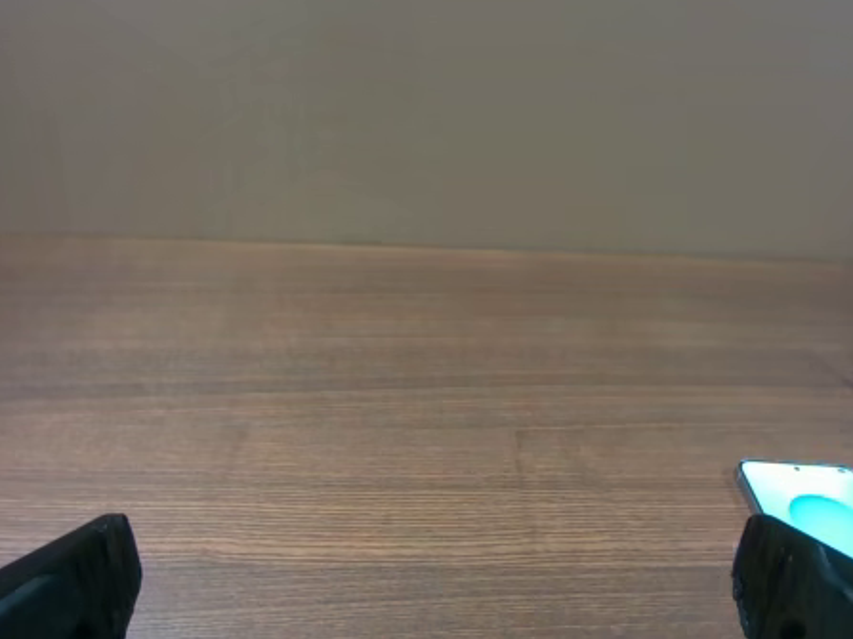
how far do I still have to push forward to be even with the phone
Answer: ~0.197 meters
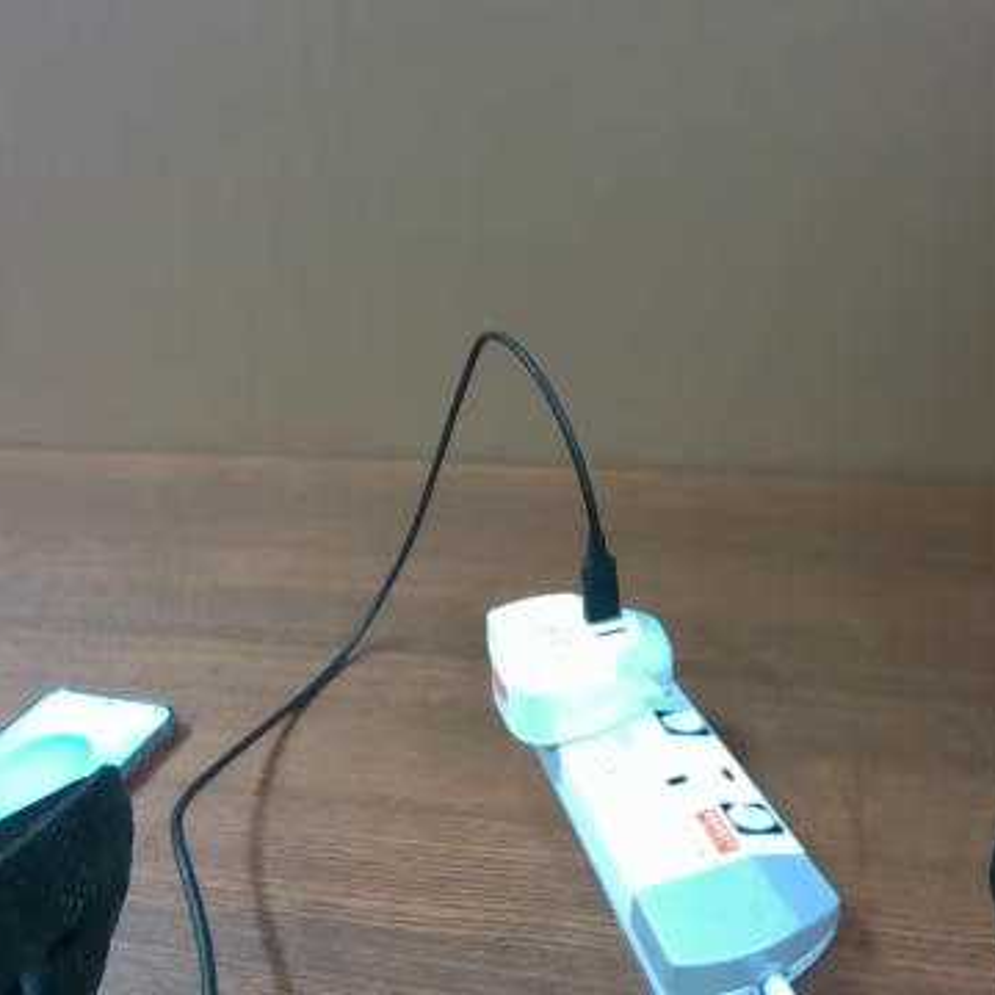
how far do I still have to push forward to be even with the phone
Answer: ~0.229 meters
